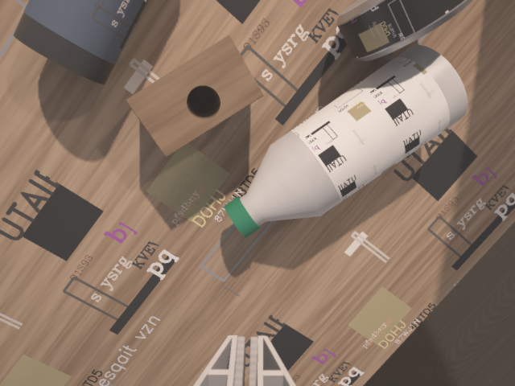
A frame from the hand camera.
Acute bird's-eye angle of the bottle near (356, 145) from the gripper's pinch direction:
34 deg
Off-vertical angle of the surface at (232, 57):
90 deg
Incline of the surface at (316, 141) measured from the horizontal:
45 deg
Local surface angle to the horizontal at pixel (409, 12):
28 deg
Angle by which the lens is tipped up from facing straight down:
19 deg
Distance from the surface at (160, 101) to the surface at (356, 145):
13.0 cm
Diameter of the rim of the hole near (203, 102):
2.1 cm
